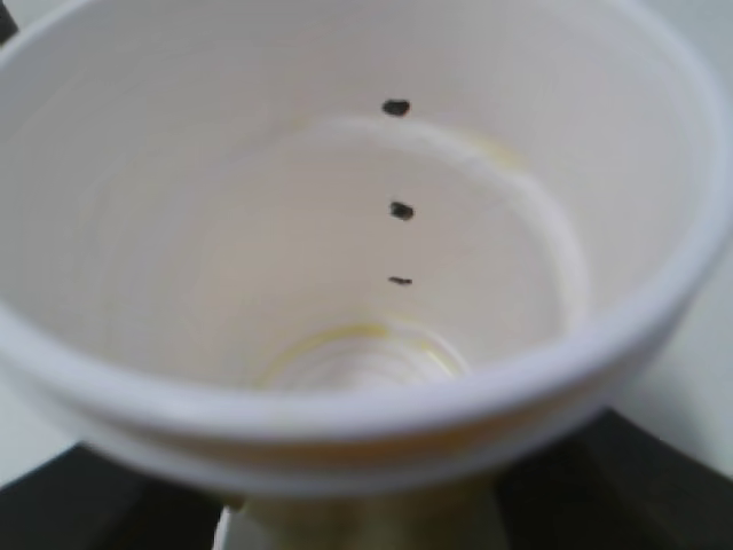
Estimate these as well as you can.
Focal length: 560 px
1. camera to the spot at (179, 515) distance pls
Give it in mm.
74 mm
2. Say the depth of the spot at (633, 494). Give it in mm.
63 mm
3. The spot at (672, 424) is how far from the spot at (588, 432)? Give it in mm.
49 mm
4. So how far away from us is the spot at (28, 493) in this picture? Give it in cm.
6.5 cm
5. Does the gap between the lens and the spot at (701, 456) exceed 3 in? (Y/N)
Y
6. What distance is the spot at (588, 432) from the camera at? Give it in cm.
7.9 cm
